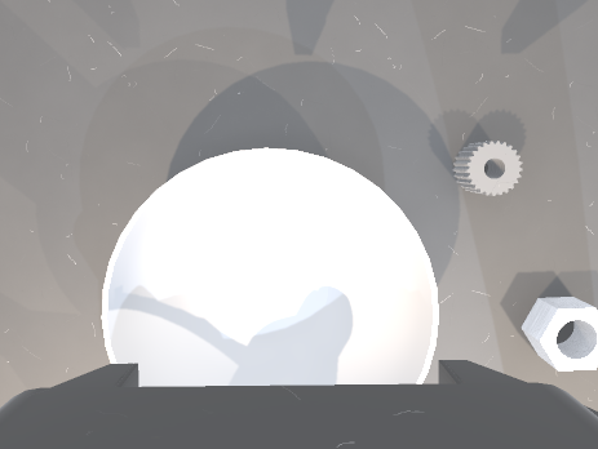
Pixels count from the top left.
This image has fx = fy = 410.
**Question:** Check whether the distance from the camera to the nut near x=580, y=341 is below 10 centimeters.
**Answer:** no

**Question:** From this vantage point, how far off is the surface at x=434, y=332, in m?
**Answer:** approximately 0.224 meters

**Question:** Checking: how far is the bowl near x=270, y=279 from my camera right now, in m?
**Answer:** approximately 0.270 meters

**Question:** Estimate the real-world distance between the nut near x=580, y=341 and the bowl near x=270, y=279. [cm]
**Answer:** approximately 19.9 centimeters

